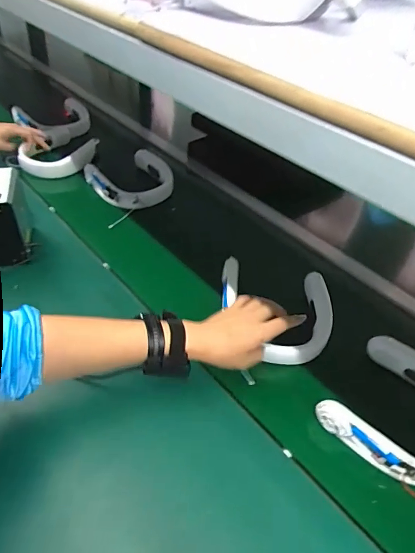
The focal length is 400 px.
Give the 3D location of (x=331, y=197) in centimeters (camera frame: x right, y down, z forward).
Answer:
(35.0, -22.3, 113.7)

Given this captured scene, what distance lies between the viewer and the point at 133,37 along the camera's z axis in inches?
17.75

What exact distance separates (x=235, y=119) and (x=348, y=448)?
1.637ft

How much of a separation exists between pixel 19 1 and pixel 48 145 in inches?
22.00

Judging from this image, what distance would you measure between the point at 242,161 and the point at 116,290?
59.6 cm

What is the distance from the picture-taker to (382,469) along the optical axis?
0.570 m

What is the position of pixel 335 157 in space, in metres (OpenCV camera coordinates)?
(0.103, -0.096, 0.325)

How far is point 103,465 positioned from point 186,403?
0.481 ft

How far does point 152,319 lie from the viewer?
562 millimetres

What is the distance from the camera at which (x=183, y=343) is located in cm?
54.9

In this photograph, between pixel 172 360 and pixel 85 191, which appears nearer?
pixel 172 360

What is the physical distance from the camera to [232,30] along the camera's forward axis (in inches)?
19.80

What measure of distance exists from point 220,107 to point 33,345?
339mm

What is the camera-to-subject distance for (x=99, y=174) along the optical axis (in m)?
1.031

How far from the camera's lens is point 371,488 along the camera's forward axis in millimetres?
568

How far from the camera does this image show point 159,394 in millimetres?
633

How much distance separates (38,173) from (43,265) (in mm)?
373

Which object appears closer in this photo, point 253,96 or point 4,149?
point 253,96

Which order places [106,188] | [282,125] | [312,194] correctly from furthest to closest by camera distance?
[312,194] > [106,188] > [282,125]

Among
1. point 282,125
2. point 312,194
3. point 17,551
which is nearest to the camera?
point 282,125

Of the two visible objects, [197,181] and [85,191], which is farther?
[197,181]

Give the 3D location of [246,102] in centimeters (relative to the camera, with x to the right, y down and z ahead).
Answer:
(3.6, -15.8, 36.6)

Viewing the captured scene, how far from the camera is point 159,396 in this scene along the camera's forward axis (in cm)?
63.0
